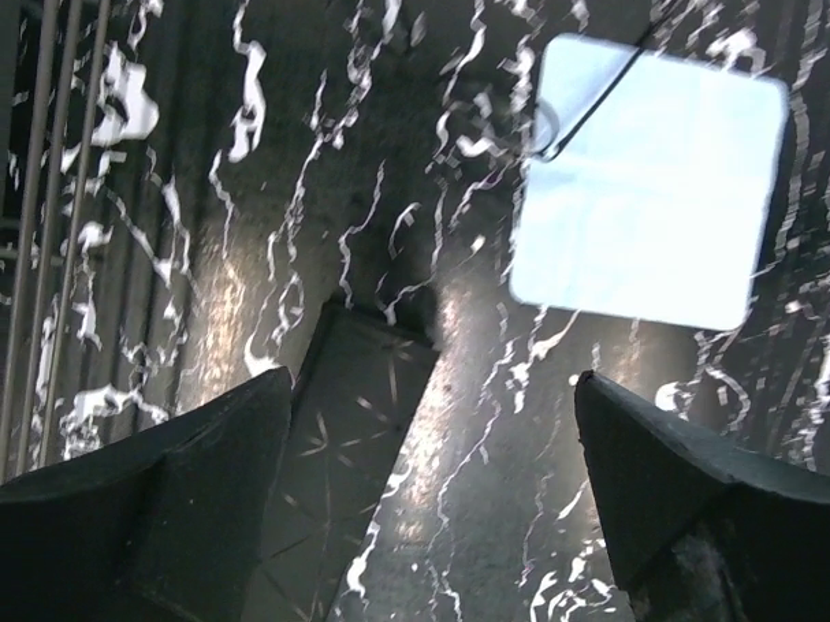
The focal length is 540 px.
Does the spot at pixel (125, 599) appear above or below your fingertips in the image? The spot at pixel (125, 599) appears below the fingertips in the image.
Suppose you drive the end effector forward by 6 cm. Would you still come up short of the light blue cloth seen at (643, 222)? yes
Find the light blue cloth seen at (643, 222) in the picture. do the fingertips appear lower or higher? In the picture, the fingertips appear lower than the light blue cloth seen at (643, 222).
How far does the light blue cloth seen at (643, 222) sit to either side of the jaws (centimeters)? The lateral shift required before the jaws line up with the light blue cloth seen at (643, 222) is 10.9 cm to the right.
